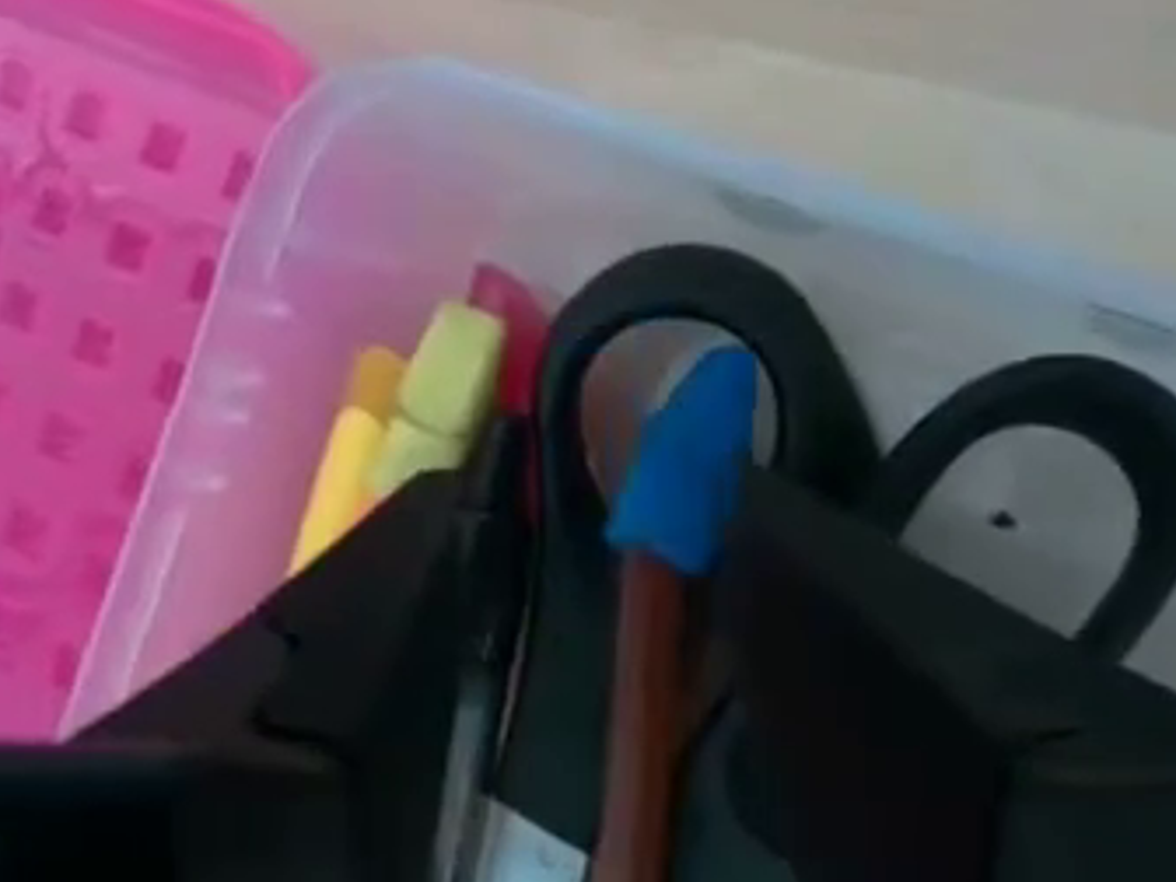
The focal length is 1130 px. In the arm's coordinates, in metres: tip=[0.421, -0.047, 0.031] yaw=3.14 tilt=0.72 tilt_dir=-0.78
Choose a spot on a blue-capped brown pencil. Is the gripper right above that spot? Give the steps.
Blue-capped brown pencil: at (677, 470)
Spot straight below the gripper: (624, 504)
Gap right in the image ≈ 0.005 m
Gap up in the image ≈ 0.003 m
Image right, in the arm's axes = (cos(yaw), sin(yaw)) = (cos(3.14), sin(3.14)) = (-1.000, 0.002)
Image up, in the arm's axes = (-sin(yaw), cos(yaw)) = (-0.002, -1.000)
Move = gap right · image right + gap up · image up = 0.005 · (-1.000, 0.002) + 0.003 · (-0.002, -1.000) = (-0.005, -0.003) m
New position = tip + move = (0.421, -0.047) + (-0.005, -0.003) = (0.416, -0.050) m
Length of the move = √((-0.005)² + (-0.003)²) = 0.006 m
Lined up (within 0.02 m)? 0.006 < 0.02, so yes
